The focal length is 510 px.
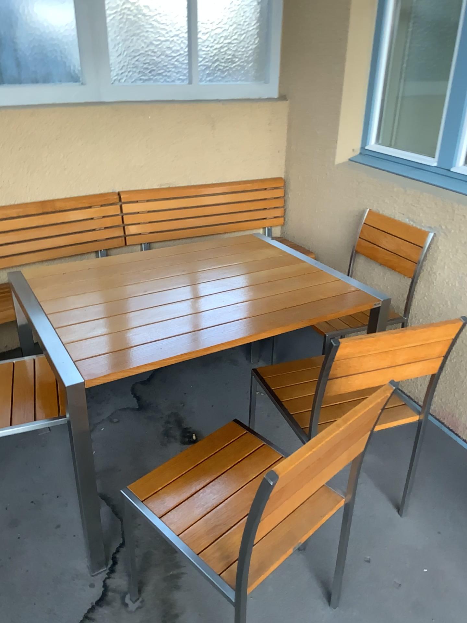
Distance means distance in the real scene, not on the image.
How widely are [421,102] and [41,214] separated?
7.46 feet

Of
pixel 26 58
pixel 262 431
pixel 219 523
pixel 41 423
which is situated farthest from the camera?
pixel 26 58

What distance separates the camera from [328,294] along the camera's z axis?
6.35ft

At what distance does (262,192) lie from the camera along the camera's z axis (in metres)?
3.31

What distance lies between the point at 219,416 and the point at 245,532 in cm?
129

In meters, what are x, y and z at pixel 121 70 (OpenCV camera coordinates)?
(-0.62, -1.31, 2.89)

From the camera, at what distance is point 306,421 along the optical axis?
5.72 ft

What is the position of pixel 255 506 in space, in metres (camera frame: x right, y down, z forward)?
(0.04, 0.38, 0.97)

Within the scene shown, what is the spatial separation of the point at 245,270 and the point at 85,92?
1.44 metres

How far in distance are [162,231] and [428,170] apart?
1.50 metres

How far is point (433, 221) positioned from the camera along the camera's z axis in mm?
2281

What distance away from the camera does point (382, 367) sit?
1505 mm

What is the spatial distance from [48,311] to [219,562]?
988 mm

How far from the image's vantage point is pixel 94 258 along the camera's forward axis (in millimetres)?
2219

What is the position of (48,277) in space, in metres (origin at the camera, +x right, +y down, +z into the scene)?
(-0.72, -0.11, 2.01)

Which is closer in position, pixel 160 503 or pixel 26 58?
pixel 160 503

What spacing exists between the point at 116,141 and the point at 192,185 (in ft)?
1.71

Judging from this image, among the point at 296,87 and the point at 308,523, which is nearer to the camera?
the point at 308,523

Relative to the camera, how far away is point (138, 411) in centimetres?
244

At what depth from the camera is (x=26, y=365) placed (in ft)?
6.28

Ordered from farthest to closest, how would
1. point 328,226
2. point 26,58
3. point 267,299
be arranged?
point 328,226
point 26,58
point 267,299

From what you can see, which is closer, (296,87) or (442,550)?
(442,550)

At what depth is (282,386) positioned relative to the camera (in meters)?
1.89
